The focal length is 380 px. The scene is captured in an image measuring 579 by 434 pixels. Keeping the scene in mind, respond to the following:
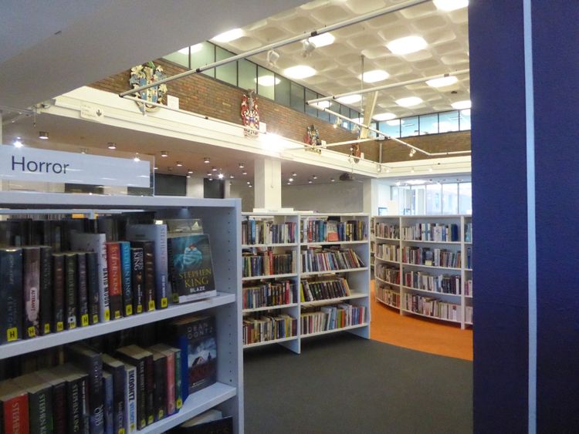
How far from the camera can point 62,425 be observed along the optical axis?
1159mm

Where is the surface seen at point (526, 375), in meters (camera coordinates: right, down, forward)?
(0.90, 0.60, 1.44)

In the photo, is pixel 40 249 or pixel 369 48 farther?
pixel 369 48

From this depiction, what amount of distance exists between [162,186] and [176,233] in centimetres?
1230

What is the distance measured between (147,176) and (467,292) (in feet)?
21.2

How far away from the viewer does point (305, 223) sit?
548cm

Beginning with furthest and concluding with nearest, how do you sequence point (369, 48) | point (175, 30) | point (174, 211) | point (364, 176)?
point (364, 176) → point (369, 48) → point (175, 30) → point (174, 211)

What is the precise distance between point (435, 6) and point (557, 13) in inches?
279

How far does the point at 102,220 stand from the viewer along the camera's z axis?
1463 mm

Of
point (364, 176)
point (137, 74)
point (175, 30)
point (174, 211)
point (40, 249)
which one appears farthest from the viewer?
point (364, 176)

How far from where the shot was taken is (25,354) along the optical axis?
51.6 inches

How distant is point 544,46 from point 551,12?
12 cm

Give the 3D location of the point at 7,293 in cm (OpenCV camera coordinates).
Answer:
(-78, 21, 105)

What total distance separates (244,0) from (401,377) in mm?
4201

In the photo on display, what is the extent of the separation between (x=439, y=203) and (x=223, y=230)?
15817mm

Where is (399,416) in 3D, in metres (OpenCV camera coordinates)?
(1.02, 1.86, 3.53)

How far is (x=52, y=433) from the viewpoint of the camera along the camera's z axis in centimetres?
115

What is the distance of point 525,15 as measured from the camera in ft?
4.69

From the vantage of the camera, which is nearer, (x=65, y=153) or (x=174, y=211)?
(x=65, y=153)

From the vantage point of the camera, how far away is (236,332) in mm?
1682

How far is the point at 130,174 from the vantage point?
57.9 inches

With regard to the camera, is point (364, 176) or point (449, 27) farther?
point (364, 176)

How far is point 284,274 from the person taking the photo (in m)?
5.14
